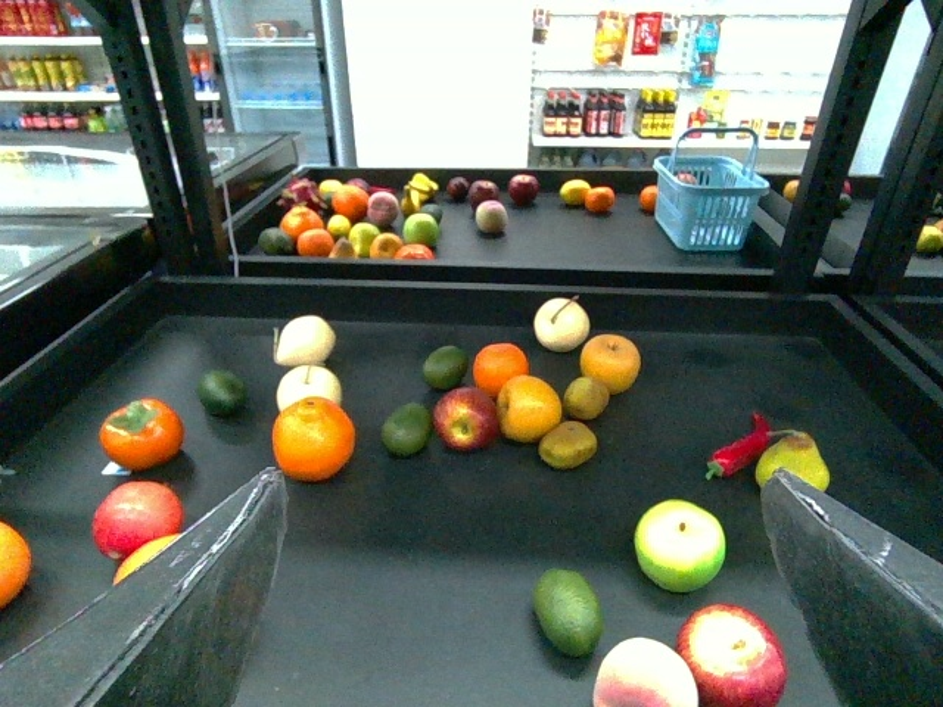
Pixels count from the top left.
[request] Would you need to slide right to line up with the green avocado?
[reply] yes
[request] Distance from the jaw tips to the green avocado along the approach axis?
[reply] Close to 24.8 cm.
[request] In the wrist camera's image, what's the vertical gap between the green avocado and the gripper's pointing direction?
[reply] The green avocado is 36.3 cm down.
